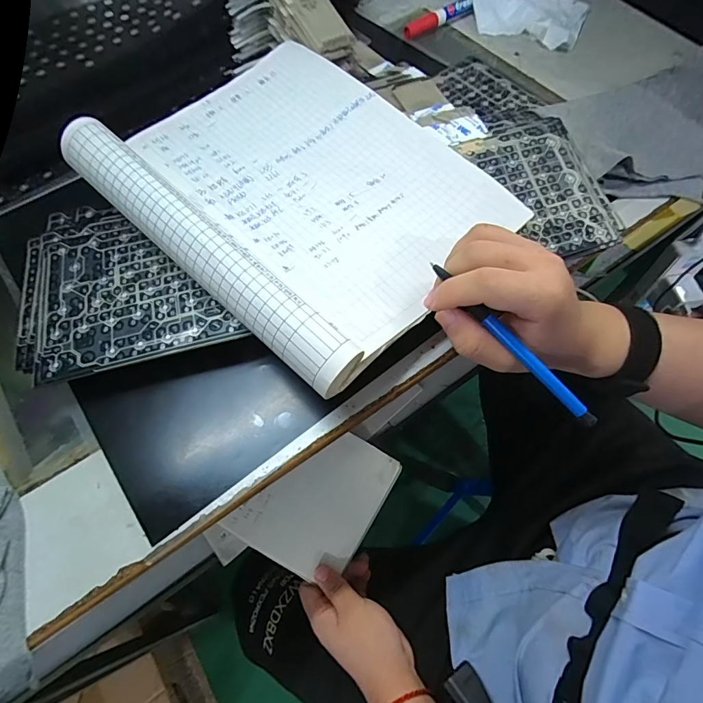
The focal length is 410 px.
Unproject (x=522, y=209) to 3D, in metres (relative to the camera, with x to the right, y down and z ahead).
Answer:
(0.133, -0.111, 0.319)

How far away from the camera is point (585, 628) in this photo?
320mm

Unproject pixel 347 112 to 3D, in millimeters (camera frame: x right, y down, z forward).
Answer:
(-3, -210, 360)

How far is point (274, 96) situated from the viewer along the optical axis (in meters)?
0.376

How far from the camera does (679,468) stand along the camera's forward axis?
0.458 meters

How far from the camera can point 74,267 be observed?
0.315 meters

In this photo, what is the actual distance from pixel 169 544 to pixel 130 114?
418mm

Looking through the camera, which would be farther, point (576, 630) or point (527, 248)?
point (576, 630)

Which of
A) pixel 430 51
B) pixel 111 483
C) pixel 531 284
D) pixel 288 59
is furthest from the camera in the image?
pixel 430 51

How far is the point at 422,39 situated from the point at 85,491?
57.2 cm

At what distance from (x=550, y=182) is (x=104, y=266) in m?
0.360

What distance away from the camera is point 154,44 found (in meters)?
0.399

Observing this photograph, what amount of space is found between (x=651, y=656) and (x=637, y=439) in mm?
290

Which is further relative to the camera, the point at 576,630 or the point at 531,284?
the point at 576,630

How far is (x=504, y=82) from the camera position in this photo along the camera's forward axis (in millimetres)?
446

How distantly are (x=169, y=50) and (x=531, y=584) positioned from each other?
63.2 centimetres

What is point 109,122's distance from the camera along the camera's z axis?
41.4 cm

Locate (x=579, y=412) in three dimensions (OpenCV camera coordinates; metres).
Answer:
(0.141, 0.038, 0.254)

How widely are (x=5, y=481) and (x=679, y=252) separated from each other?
3.253 ft

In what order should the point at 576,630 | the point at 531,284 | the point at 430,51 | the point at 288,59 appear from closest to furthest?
the point at 531,284 < the point at 576,630 < the point at 288,59 < the point at 430,51

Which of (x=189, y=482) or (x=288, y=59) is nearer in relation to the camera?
(x=189, y=482)

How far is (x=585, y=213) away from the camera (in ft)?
1.062

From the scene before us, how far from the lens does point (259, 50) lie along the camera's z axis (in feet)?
1.452
